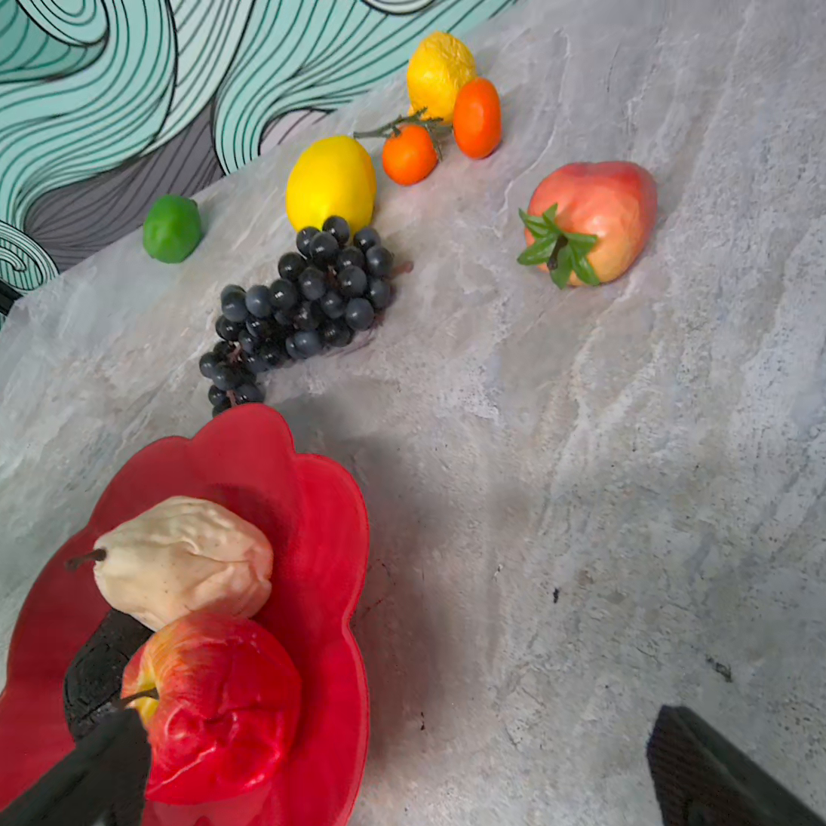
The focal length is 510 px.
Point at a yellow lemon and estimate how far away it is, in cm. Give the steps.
Pixel: (334, 174)
Endpoints: (288, 182), (376, 184)
Apparent size = sqrt((376 - 288)**2 + (184 - 182)**2) = 88 px
Physical size ~ 6.5 cm
Distance from the camera = focal length * physical size / apparent size = 510 * 6.5 / 88 = 37.7 cm
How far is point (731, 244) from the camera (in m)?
0.246
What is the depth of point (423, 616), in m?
0.237
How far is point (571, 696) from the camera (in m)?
0.195
